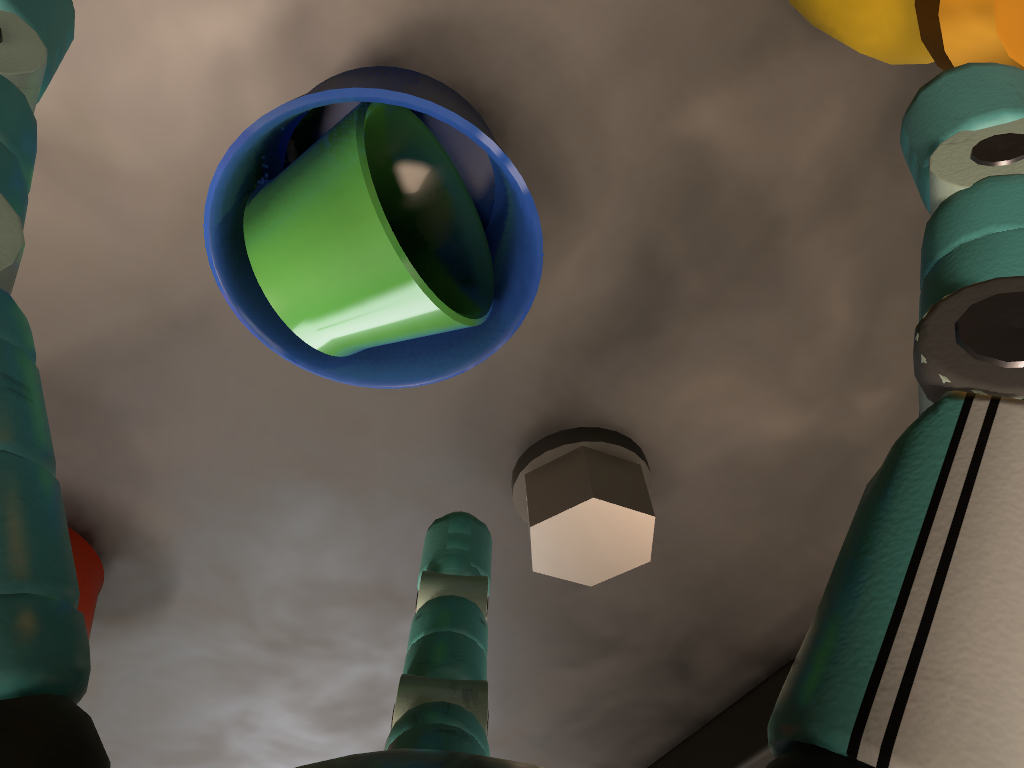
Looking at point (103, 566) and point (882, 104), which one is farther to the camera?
point (103, 566)

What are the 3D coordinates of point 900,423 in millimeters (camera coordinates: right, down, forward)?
(154, 16, 276)

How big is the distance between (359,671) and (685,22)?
33.3 centimetres

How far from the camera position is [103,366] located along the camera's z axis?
0.237 metres

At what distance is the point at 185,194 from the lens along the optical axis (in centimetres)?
20.1

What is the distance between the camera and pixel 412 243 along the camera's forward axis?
0.203 m

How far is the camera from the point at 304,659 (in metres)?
0.358

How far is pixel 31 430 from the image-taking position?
0.198 ft

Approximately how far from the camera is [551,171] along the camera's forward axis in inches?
7.99

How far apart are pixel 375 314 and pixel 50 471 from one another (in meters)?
0.103

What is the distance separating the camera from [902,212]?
0.716 feet

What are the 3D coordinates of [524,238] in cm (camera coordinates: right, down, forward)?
(0.3, -3.6, 17.5)

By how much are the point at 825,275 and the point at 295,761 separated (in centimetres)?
40.8

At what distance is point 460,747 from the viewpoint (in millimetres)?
119

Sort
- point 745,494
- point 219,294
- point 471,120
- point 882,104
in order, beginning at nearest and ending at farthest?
point 471,120 < point 882,104 < point 219,294 < point 745,494

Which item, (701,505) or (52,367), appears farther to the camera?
(701,505)

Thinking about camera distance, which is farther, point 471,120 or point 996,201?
point 471,120

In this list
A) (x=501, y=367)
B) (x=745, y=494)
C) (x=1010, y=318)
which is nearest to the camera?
(x=1010, y=318)

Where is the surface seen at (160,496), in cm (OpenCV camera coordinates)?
(-14.0, 4.5, 27.7)

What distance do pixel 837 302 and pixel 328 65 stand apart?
17.7 cm

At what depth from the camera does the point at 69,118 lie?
0.186 m

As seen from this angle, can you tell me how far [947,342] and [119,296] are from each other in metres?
0.226

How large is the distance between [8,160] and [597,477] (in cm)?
20.4
